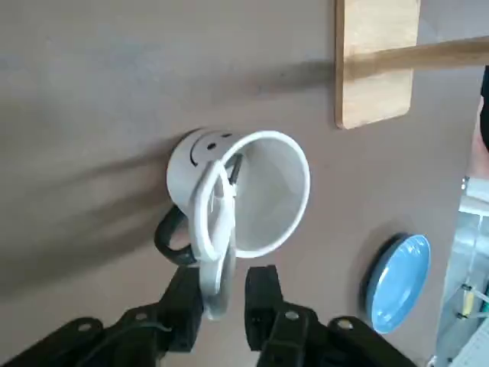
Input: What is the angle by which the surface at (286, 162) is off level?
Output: 80°
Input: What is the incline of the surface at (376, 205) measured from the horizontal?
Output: 0°
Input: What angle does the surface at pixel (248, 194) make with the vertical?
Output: 11°
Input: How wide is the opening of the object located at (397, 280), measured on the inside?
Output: 18.4 cm
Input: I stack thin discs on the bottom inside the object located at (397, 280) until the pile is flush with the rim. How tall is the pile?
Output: 1.9 cm
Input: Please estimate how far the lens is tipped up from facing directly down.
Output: 38°
